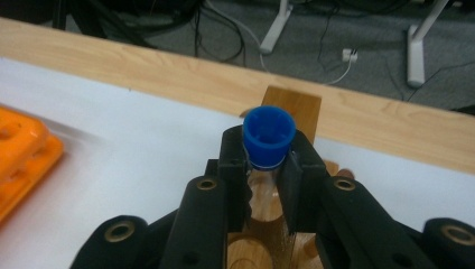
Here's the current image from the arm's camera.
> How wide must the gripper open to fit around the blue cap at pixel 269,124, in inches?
Width-wise, the blue cap at pixel 269,124 comes in at 0.7 in.
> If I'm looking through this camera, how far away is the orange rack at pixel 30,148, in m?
From the viewpoint of this photo, the orange rack at pixel 30,148 is 0.186 m away.
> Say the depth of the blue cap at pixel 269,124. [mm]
From where the picture was taken, the blue cap at pixel 269,124 is about 90 mm away.
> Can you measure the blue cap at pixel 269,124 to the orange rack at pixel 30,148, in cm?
The direct distance between the blue cap at pixel 269,124 and the orange rack at pixel 30,148 works out to 19.6 cm.
